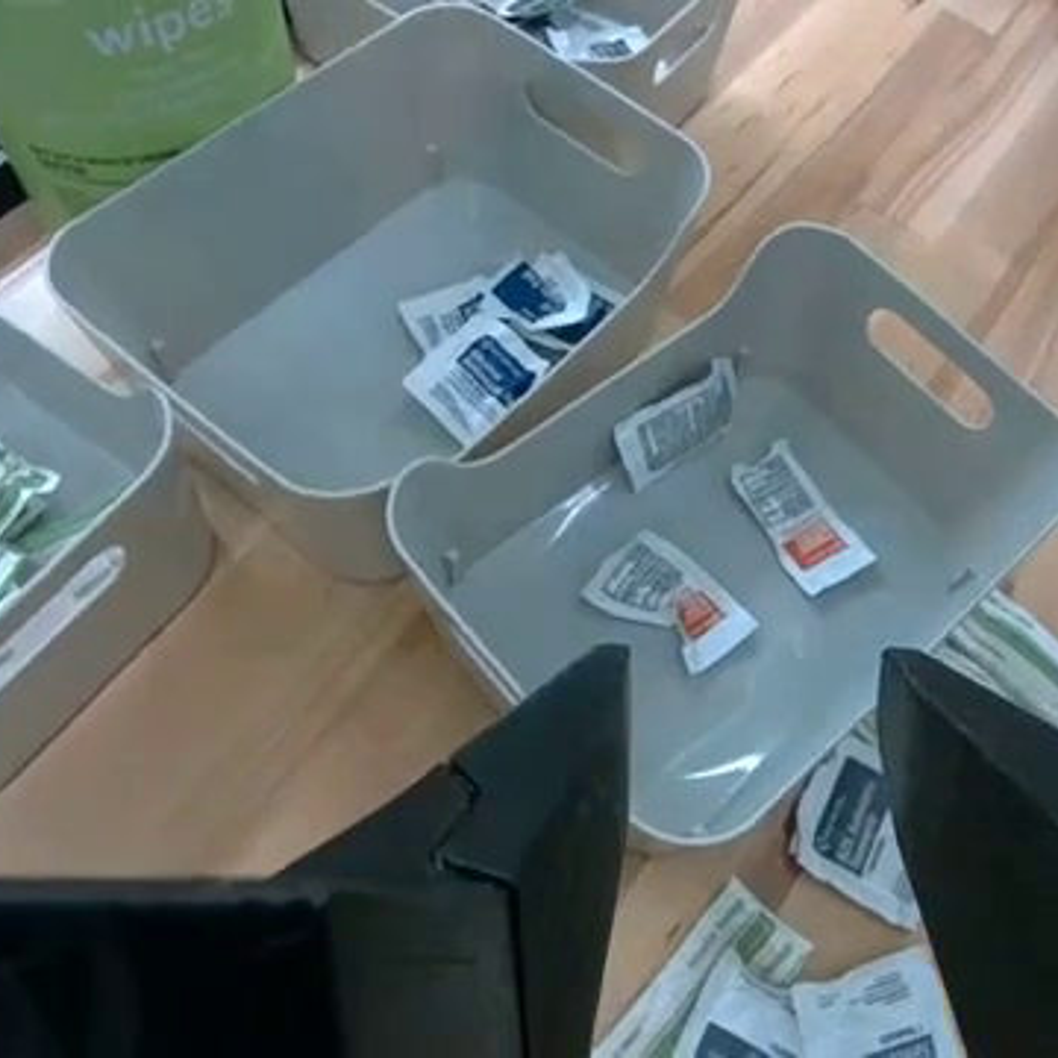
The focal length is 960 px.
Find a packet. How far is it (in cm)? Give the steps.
Position in the image: (821, 548)
Endpoints: (754, 466), (843, 580)
Size in the image = sqrt((843 - 754)^2 + (580 - 466)^2) = 145 px
True size: about 5.6 cm
Distance from the camera = focal length * true size / size in the image = 960 * 5.6 / 145 = 37.1 cm
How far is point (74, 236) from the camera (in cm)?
29.3
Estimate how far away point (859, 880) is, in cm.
31.4
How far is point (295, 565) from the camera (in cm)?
33.9
